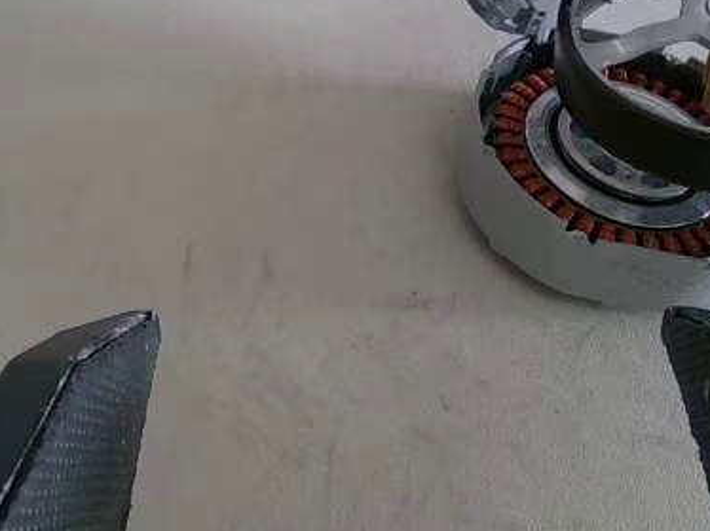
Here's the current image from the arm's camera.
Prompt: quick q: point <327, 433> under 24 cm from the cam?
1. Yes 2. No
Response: 1

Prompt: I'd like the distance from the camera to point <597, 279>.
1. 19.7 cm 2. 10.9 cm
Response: 1

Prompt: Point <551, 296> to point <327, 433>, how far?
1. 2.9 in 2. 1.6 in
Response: 1

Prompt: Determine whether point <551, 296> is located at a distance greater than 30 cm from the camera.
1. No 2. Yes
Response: 1

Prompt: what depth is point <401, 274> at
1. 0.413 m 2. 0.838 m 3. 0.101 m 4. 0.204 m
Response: 4

